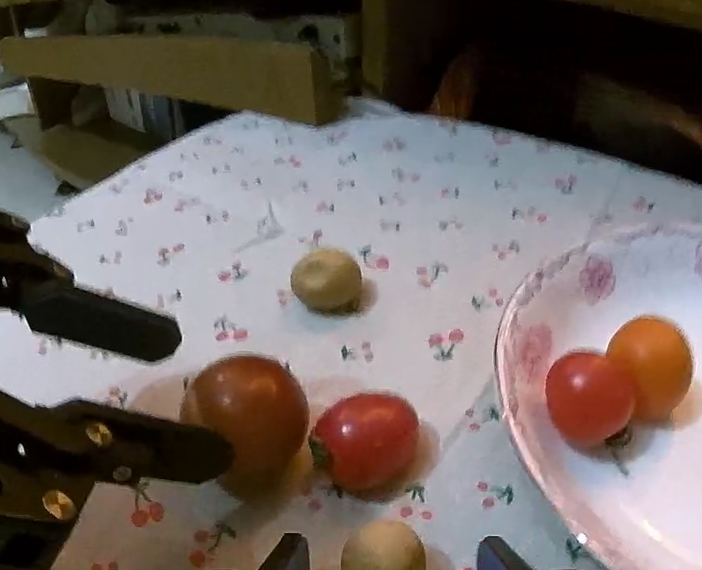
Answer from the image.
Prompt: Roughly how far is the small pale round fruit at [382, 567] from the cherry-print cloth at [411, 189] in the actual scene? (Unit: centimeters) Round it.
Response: 24 centimeters

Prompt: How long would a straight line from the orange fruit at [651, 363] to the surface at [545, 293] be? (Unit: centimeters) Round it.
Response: 5 centimeters

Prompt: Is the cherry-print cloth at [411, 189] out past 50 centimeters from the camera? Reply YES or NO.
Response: NO

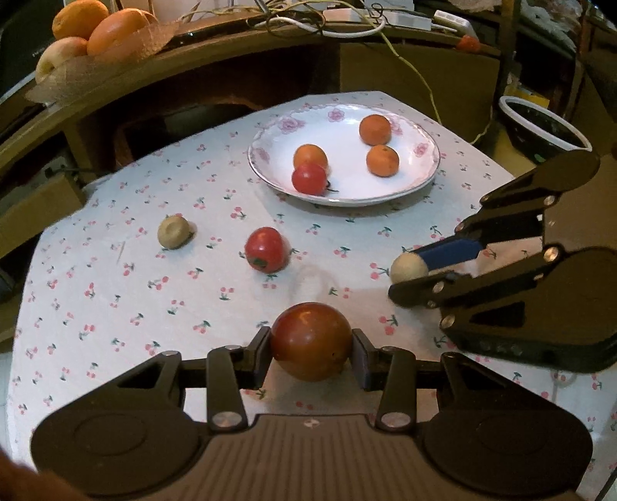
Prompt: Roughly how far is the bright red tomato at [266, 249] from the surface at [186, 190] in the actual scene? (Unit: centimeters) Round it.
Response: 14 centimeters

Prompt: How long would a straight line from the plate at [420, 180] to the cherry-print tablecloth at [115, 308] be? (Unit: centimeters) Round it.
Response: 27 centimeters

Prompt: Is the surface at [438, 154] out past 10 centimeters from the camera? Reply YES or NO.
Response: YES

